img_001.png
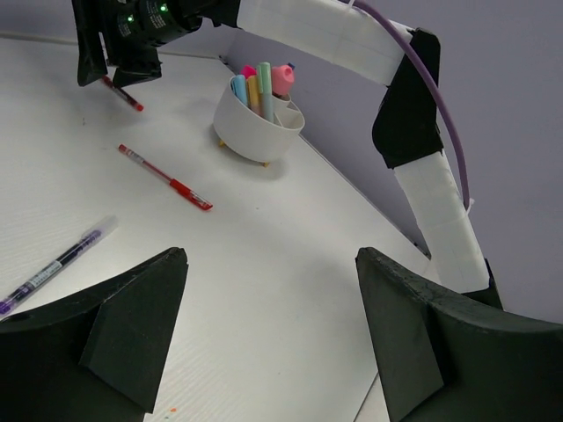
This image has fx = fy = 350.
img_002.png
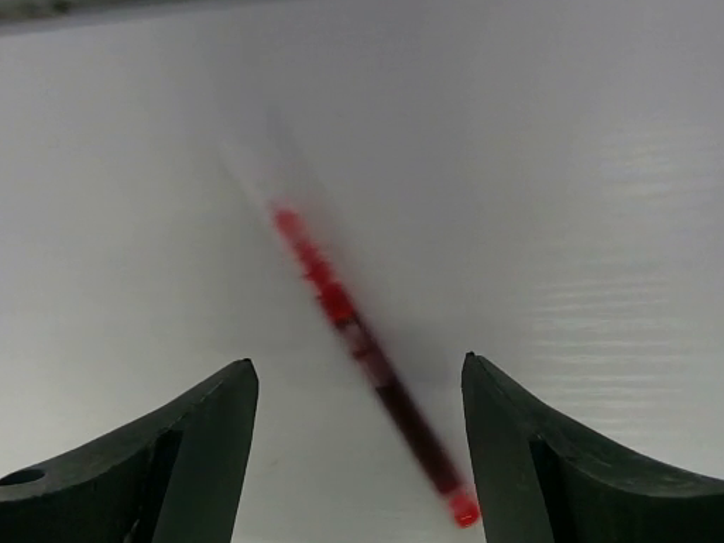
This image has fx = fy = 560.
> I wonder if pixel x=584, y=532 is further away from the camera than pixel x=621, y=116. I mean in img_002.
no
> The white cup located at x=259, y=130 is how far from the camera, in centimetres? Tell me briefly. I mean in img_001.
Roughly 55.8cm from the viewpoint.
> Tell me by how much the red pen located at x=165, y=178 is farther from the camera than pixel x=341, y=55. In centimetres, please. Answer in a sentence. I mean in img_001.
It's 11.8cm farther away.
